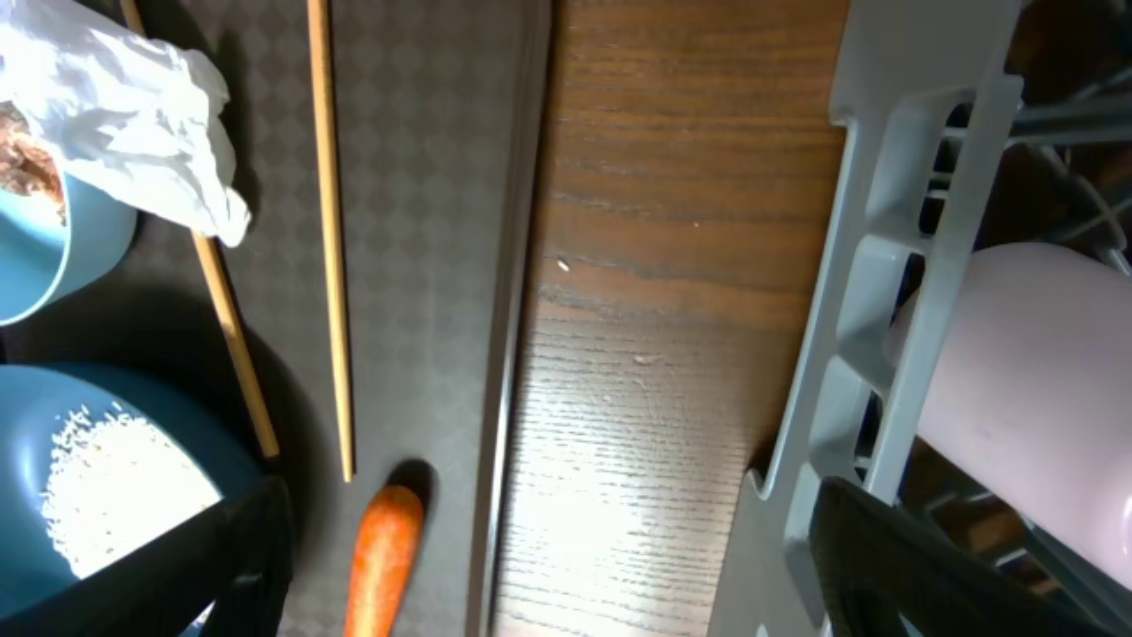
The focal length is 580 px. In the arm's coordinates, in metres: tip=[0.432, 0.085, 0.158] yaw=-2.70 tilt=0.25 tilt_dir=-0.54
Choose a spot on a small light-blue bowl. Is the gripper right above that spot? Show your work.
Small light-blue bowl: pixel (38, 255)
Spot straight below the gripper: (615, 311)
Offset right in the picture: about -0.292 m
Offset up in the picture: about 0.021 m
Picture right, in the arm's axes = (cos(yaw), sin(yaw)) = (cos(-2.70), sin(-2.70)) = (-0.904, -0.427)
Picture up, in the arm's axes = (-sin(yaw), cos(yaw)) = (0.427, -0.904)
Move = offset right * picture right + offset up * picture up = -0.292 * (-0.904, -0.427) + 0.021 * (0.427, -0.904) = (0.273, 0.106) m
New position = tip + move = (0.432, 0.085) + (0.273, 0.106) = (0.705, 0.191) m
Distance to move = sqrt(0.273^2 + 0.106^2) = 0.293 m
Lined up (within 0.02 m)? 0.293 >= 0.02, so no
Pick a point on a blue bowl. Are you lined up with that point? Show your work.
Blue bowl: pixel (45, 391)
Spot straight below the gripper: (615, 311)
Offset right in the picture: about -0.289 m
Offset up in the picture: about -0.048 m
Picture right, in the arm's axes = (cos(yaw), sin(yaw)) = (cos(-2.70), sin(-2.70)) = (-0.904, -0.427)
Picture up, in the arm's axes = (-sin(yaw), cos(yaw)) = (0.427, -0.904)
Move = offset right * picture right + offset up * picture up = -0.289 * (-0.904, -0.427) + (-0.048) * (0.427, -0.904) = (0.241, 0.167) m
New position = tip + move = (0.432, 0.085) + (0.241, 0.167) = (0.673, 0.252) m
Distance to move = sqrt(0.241^2 + 0.167^2) = 0.293 m
Lined up (within 0.02 m)? 0.293 >= 0.02, so no
